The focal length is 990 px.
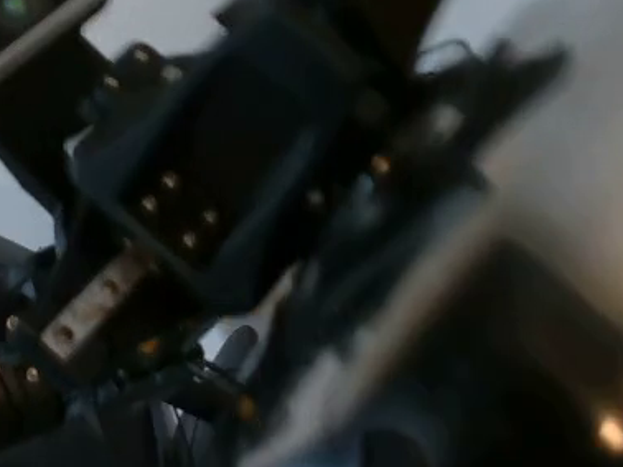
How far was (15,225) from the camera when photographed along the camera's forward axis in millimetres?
1223

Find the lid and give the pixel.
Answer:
(622, 243)

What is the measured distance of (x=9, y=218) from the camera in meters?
1.217

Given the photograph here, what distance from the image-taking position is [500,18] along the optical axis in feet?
3.110

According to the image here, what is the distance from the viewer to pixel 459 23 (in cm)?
102.9
